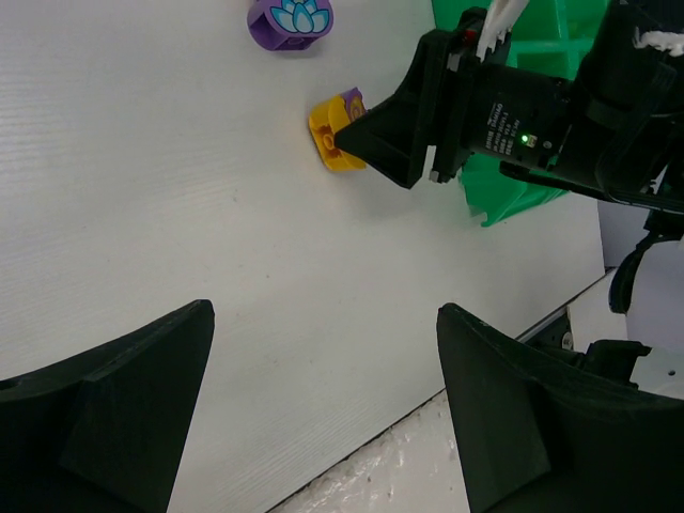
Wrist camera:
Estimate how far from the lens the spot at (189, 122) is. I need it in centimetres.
30.5 centimetres
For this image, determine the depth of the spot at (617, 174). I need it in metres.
0.219 metres
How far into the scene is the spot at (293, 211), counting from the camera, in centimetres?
35.7 centimetres
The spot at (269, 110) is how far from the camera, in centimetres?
34.1 centimetres
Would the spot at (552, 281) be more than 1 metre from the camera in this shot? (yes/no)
No
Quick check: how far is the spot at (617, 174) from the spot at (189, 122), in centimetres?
27.7 centimetres
